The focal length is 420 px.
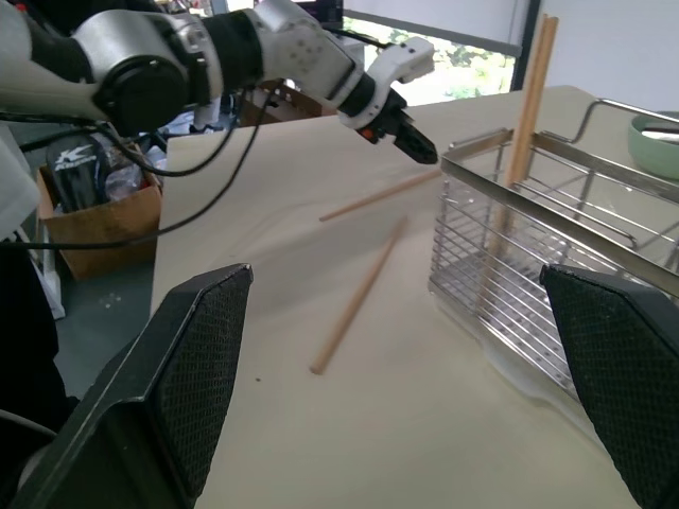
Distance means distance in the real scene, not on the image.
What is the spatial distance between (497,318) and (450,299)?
0.153 ft

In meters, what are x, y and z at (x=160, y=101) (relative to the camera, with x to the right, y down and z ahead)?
(-0.126, -0.111, 0.301)

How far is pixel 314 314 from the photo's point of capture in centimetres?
37.5

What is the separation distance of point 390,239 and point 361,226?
0.040 m

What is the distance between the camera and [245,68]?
34.6 cm

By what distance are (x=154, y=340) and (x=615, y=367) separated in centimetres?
7.9

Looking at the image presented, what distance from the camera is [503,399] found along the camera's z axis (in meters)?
0.298

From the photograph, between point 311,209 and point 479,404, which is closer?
point 479,404

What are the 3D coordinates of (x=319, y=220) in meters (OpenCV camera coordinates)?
(-0.017, -0.040, 0.486)

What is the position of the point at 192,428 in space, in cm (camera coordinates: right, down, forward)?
(-2.3, 2.8, 6.7)

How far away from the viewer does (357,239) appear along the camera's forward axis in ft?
1.502

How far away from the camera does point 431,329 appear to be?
35.4cm

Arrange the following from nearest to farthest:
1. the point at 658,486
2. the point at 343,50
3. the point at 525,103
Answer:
the point at 658,486
the point at 525,103
the point at 343,50

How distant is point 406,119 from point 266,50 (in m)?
0.182

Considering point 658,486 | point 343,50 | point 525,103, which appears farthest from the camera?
point 343,50

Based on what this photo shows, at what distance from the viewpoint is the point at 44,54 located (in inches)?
10.23

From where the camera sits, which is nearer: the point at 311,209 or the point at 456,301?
the point at 456,301

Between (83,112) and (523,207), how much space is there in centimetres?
30.2

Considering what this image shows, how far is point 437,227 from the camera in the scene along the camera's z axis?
0.353 m

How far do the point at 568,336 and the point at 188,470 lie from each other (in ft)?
0.261

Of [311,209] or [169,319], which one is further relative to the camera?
[311,209]

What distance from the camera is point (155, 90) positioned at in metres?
0.294

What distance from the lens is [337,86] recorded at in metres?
0.412
